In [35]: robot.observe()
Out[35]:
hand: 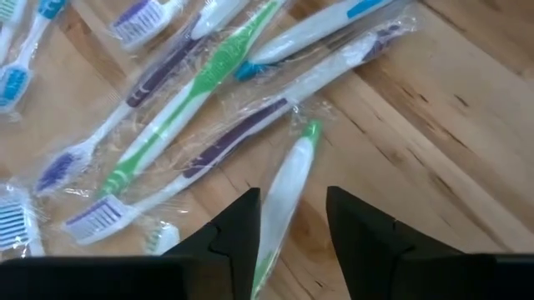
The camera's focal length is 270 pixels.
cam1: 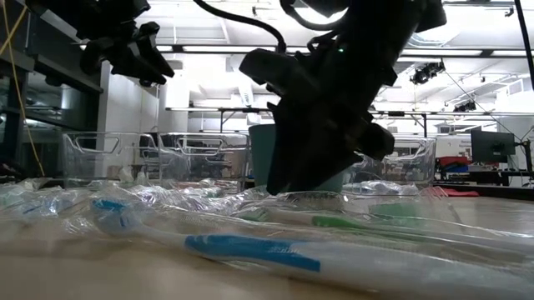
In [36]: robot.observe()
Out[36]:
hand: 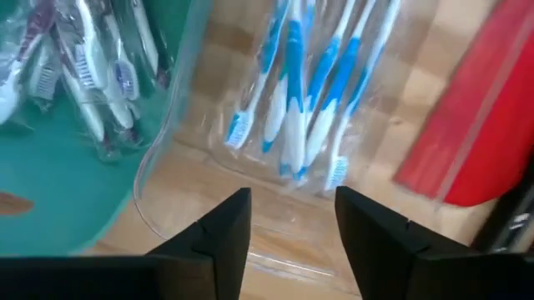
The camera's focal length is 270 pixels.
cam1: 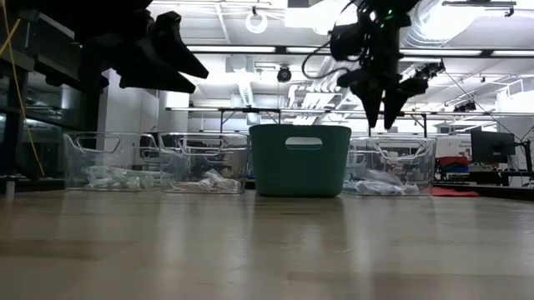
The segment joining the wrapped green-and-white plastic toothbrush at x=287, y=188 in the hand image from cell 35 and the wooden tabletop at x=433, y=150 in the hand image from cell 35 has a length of 6.4 cm.
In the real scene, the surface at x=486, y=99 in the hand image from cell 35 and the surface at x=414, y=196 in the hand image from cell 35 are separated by 5.1 cm, point to point.
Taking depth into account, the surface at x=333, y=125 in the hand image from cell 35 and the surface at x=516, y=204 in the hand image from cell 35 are 7.7 cm apart.
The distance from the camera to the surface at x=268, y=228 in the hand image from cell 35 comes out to 12.1 cm.
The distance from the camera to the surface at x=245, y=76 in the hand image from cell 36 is 21.9 cm.
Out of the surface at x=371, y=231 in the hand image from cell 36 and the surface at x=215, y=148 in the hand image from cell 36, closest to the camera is the surface at x=371, y=231 in the hand image from cell 36.
